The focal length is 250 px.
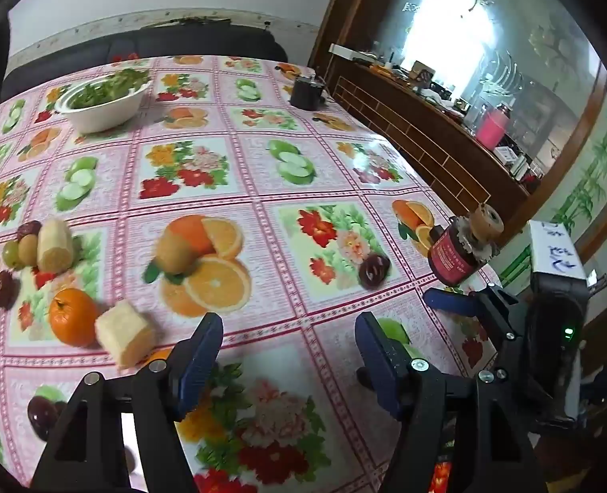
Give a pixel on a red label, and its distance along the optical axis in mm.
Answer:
(456, 258), 209 mm

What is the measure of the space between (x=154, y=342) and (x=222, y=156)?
0.207m

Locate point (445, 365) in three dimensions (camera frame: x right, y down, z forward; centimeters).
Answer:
(12.3, 10.0, 16.6)

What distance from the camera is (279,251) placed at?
0.196 m

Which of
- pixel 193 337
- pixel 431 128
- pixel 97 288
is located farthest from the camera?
pixel 431 128

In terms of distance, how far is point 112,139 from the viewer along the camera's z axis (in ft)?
0.727

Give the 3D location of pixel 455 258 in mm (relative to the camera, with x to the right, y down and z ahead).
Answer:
(151, 11, 211)

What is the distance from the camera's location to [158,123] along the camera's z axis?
0.266 m

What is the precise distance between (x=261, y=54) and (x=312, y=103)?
115.9cm

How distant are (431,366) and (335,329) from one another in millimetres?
99

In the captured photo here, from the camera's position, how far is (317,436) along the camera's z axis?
0.114 metres

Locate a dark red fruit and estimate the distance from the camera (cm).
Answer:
[374,272], 21.1 cm

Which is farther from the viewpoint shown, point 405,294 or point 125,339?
point 405,294

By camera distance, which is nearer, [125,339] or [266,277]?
[125,339]

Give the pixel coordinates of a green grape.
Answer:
[11, 254]

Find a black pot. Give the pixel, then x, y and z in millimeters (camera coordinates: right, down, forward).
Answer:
(307,92), at (10, -281, 387)

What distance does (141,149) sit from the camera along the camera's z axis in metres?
0.225

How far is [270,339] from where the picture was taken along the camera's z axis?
150mm

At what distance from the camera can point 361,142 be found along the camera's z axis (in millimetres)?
358

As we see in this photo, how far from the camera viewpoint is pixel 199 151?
0.814 feet

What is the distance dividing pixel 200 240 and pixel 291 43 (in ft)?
5.272
